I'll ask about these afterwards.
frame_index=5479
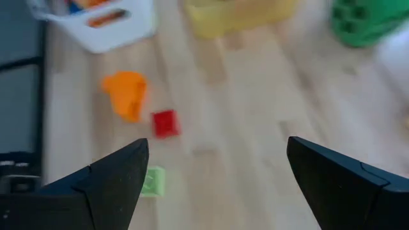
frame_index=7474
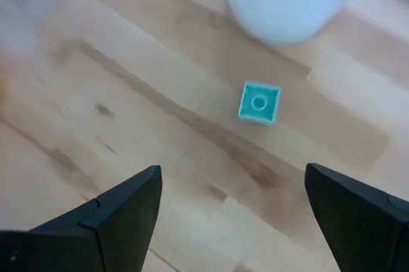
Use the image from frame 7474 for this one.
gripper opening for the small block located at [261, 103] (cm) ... 3
